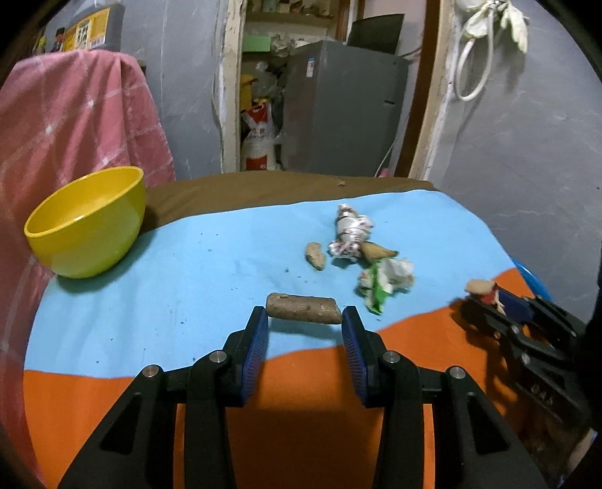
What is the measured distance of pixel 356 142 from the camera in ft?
3.429

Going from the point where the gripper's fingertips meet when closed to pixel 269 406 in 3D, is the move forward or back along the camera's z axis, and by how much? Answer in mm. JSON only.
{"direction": "back", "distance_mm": 31}

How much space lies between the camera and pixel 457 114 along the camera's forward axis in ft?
2.030

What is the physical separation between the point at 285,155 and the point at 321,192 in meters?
1.265

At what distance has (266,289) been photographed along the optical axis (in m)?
0.161

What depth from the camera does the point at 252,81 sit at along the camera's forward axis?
1.180 meters

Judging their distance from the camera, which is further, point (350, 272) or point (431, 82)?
point (431, 82)

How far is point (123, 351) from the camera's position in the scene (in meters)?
0.107

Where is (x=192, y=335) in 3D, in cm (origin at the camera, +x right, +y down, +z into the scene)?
(-6.9, 5.2, 12.7)

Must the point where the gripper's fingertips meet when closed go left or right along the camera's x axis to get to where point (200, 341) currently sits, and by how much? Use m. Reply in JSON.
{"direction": "left", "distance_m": 0.063}

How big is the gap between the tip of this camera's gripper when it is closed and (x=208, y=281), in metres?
0.076

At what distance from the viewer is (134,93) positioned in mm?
279

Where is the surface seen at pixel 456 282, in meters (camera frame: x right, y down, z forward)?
(0.139, 0.026, 0.174)

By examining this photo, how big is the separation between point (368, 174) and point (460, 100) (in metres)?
0.668

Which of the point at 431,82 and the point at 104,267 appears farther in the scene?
the point at 431,82

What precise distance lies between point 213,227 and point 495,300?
0.250 meters

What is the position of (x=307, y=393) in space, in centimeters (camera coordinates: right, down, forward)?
(0.3, 7.4, 10.6)

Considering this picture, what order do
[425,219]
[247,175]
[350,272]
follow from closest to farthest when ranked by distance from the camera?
[350,272], [425,219], [247,175]

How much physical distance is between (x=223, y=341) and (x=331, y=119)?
1067 mm

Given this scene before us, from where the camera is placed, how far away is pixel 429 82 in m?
0.585

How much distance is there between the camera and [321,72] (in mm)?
760

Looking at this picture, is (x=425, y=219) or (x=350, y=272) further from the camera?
(x=425, y=219)

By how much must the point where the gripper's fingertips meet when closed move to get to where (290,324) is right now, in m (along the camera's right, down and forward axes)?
(-0.007, 0.010, 0.010)

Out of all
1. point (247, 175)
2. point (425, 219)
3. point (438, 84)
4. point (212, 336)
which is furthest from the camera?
point (438, 84)

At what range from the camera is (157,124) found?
0.387 metres

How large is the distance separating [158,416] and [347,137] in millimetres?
1181

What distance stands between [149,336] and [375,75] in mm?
1213
